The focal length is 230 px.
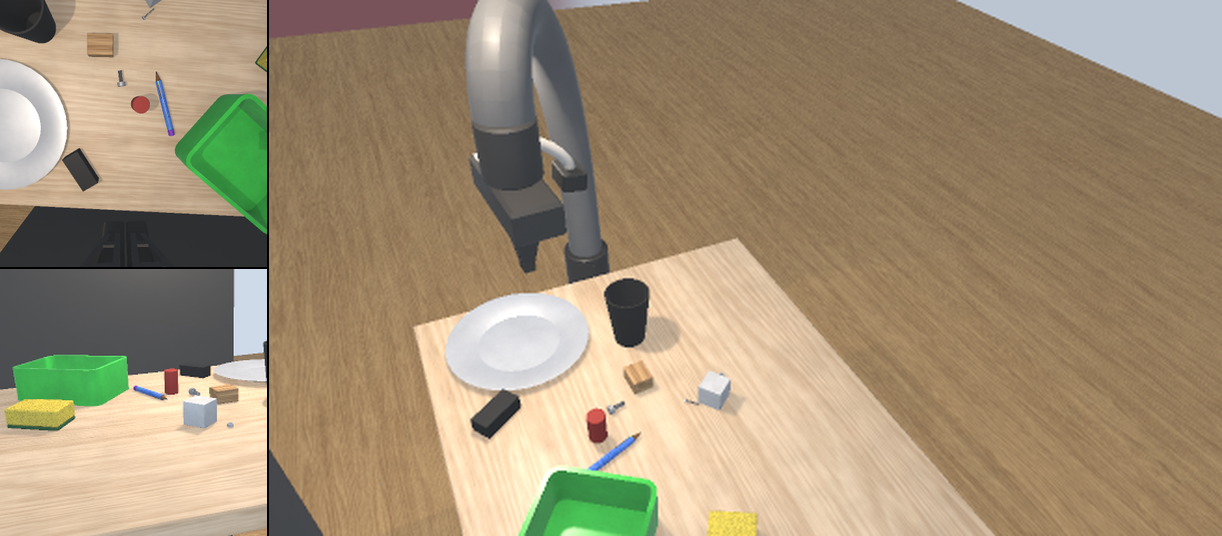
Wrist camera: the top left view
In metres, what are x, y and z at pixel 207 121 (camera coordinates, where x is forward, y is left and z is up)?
(0.407, -0.130, 0.022)

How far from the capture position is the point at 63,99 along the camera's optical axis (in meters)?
0.421

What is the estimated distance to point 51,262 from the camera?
27.41 inches

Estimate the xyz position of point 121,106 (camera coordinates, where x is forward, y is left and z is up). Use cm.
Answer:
(43.1, 2.4, 5.2)

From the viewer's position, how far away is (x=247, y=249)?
33.69 inches

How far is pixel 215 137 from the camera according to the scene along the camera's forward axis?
1.480ft

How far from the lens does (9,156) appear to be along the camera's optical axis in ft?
1.400

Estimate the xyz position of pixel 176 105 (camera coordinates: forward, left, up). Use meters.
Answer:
(0.439, -0.081, 0.053)

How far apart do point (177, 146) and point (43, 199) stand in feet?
0.945

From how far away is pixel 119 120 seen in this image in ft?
1.428

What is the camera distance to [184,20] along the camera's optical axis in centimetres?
41.5

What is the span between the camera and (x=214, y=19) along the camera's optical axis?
418 millimetres

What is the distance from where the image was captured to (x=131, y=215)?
1.019m
